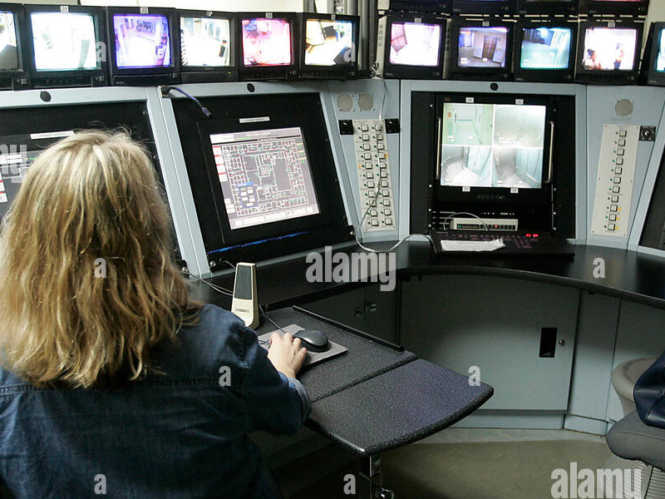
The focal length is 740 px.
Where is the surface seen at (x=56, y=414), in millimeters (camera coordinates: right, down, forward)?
(-397, 237, 1054)

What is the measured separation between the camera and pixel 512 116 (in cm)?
292

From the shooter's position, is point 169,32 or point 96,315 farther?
point 169,32

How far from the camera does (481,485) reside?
2.68 metres

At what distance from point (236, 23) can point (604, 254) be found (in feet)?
5.12

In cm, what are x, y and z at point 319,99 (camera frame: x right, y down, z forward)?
(-5, -55, 278)

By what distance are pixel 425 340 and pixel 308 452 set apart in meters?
0.68

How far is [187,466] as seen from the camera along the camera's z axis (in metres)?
1.09

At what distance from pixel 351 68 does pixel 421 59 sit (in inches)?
11.7

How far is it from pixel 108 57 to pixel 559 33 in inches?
66.2

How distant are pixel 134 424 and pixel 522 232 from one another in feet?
6.99

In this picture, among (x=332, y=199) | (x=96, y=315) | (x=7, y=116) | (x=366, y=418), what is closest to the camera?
(x=96, y=315)

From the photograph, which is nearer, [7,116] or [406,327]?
[7,116]

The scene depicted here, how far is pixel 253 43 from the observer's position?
257 cm

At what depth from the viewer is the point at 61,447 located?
106cm

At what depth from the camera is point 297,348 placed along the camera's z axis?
5.66 feet

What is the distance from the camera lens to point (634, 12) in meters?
2.84

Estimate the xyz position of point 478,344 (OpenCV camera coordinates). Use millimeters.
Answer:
(600, 391, 2994)

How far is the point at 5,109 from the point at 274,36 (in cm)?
93

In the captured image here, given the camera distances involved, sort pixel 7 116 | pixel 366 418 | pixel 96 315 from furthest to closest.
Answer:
pixel 7 116 → pixel 366 418 → pixel 96 315

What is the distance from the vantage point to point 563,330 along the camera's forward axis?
9.55 ft

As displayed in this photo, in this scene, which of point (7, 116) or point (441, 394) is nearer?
point (441, 394)

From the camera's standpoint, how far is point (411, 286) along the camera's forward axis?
9.77ft
